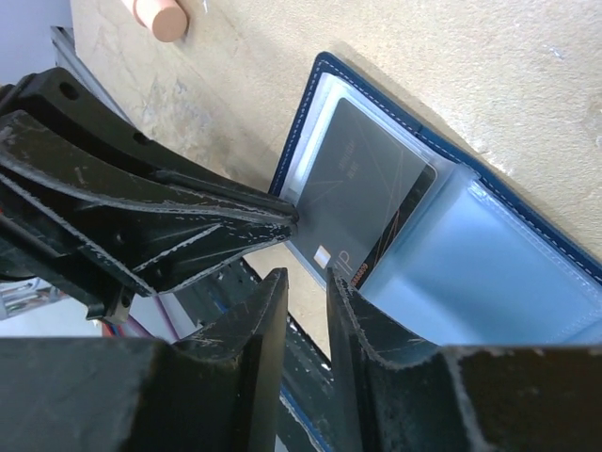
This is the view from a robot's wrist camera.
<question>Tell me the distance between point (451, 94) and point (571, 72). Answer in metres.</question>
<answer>0.04 metres.</answer>
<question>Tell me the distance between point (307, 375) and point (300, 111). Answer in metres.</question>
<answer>0.17 metres.</answer>
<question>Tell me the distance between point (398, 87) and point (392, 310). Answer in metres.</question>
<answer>0.10 metres.</answer>
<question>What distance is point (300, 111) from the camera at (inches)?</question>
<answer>7 inches.</answer>
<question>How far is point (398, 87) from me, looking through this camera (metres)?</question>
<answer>0.15 metres.</answer>
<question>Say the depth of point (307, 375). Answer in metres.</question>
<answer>0.25 metres.</answer>
